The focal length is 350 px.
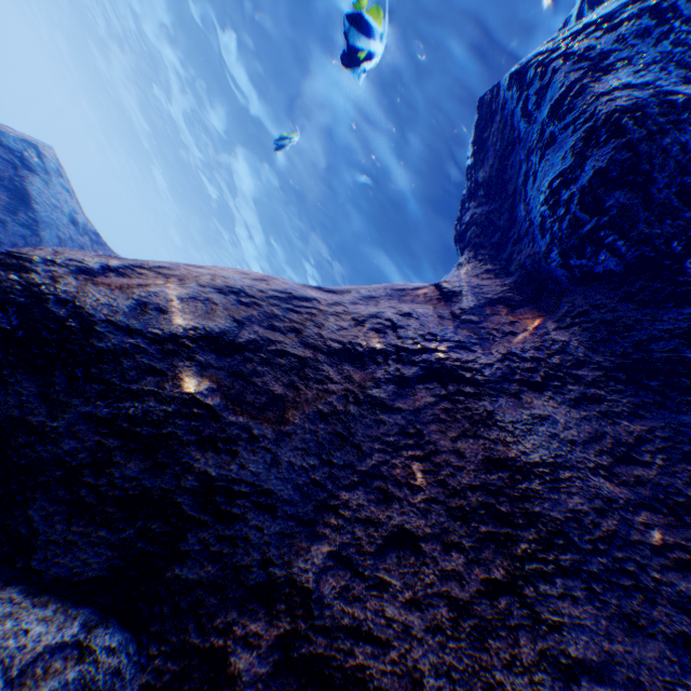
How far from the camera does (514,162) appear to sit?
9.89 ft

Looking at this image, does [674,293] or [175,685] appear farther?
[674,293]

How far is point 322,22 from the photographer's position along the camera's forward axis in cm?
920

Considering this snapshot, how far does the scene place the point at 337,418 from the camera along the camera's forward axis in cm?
210

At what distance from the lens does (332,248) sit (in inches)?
591

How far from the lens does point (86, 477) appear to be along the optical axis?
64.6 inches

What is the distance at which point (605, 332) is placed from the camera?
2.17 meters

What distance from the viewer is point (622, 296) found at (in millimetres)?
2182

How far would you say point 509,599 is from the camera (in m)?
1.56

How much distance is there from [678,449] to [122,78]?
36.5 m

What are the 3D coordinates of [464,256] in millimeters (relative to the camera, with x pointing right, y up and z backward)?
(1227, 916, -3553)

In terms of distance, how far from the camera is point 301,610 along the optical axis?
1604mm

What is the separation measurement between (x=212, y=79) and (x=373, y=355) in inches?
734

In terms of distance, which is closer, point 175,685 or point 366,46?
point 175,685

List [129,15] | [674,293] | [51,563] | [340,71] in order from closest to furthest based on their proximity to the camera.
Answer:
1. [51,563]
2. [674,293]
3. [340,71]
4. [129,15]

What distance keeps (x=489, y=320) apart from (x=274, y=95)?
13.7 meters

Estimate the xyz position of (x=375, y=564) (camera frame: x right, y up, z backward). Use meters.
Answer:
(0.15, -1.11, -1.75)

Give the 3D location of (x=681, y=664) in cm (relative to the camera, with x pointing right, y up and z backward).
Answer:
(135, -128, -138)

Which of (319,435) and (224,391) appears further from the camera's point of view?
(319,435)

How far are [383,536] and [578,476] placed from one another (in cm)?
108

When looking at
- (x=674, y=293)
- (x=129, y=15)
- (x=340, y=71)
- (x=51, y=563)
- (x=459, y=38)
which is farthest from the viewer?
(x=129, y=15)

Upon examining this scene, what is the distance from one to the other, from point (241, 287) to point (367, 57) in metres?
2.62

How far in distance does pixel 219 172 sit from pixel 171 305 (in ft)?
72.2
